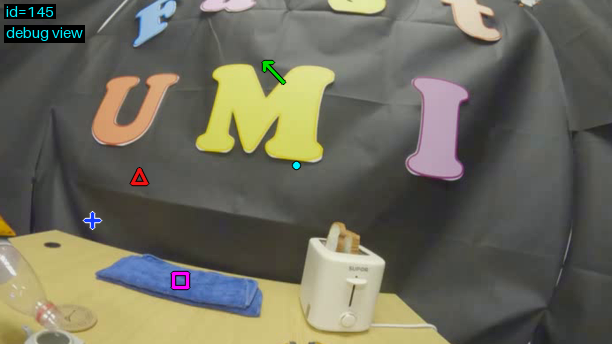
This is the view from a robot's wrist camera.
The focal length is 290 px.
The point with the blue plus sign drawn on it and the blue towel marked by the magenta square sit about fifty-one centimetres from each other.
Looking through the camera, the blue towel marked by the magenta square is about fifty-three centimetres away.
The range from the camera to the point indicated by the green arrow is eighty-two centimetres.
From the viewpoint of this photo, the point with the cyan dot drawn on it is seventy-five centimetres away.
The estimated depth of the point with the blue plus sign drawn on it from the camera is seventy-seven centimetres.
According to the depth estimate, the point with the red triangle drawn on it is seventy-eight centimetres from the camera.
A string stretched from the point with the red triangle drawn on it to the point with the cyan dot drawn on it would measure forty-seven centimetres.
